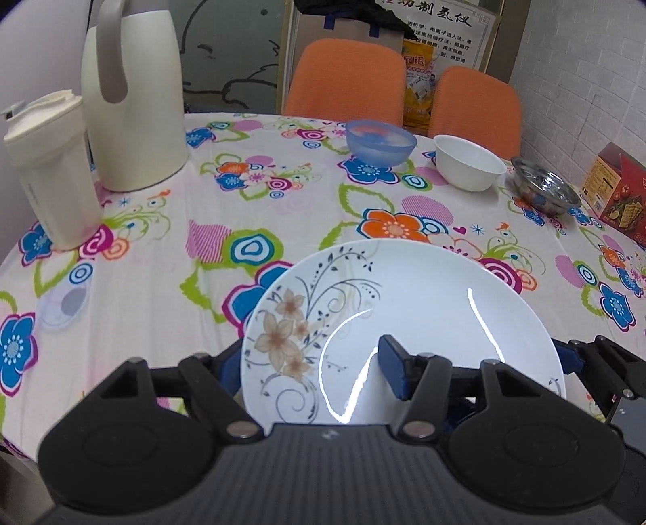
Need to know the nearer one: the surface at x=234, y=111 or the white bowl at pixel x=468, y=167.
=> The white bowl at pixel x=468, y=167 sits closer.
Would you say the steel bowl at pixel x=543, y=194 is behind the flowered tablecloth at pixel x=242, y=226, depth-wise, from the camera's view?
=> Yes.
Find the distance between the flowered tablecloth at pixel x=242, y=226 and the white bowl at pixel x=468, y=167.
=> About 0.276 m apart.
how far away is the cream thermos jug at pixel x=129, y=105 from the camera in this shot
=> Estimated at 0.216 m.
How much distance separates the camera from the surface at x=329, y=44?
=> Depth: 0.736 m.
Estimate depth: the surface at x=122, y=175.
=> About 0.267 m from the camera.
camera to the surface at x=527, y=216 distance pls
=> Its depth is about 0.367 m.
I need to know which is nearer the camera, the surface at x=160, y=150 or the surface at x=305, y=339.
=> It's the surface at x=305, y=339.
